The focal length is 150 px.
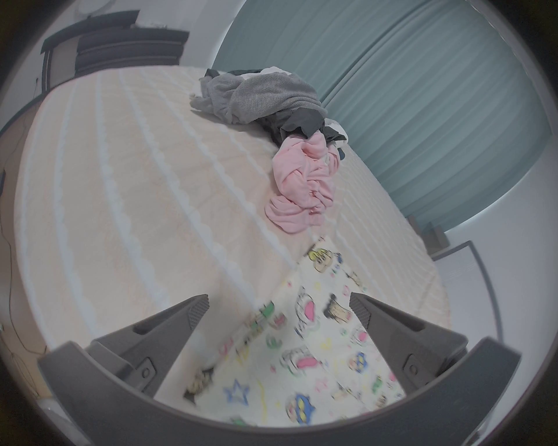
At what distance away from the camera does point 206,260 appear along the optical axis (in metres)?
0.156

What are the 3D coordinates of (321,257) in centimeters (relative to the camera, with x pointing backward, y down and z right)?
(-24.6, 5.8, 7.4)

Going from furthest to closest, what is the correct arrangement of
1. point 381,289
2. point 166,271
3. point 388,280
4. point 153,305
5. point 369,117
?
point 369,117 → point 388,280 → point 381,289 → point 166,271 → point 153,305

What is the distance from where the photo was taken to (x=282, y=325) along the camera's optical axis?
160mm

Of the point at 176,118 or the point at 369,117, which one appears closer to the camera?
the point at 176,118

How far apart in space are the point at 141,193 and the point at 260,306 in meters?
0.198

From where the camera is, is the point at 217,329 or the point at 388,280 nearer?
the point at 217,329

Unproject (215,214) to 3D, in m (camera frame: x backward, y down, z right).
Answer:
(-0.188, -0.011, -0.081)

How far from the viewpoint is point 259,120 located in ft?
1.169

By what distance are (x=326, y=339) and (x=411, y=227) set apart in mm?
1272

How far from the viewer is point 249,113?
26.7 cm

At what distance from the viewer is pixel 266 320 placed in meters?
0.156

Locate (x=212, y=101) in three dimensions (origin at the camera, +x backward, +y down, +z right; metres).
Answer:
(-0.237, -0.245, -0.133)

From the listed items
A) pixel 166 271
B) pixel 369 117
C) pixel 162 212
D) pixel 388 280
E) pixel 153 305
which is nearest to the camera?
pixel 153 305

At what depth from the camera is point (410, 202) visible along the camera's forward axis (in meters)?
1.149

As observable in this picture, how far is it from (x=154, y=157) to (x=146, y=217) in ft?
0.326

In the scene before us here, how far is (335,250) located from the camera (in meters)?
0.264

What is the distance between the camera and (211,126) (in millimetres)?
266

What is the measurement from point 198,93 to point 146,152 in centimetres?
20.9

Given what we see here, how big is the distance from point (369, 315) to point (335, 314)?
0.579ft

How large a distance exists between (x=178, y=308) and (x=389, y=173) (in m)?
1.575

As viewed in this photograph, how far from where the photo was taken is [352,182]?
1.856 feet

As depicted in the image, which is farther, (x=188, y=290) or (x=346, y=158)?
(x=346, y=158)
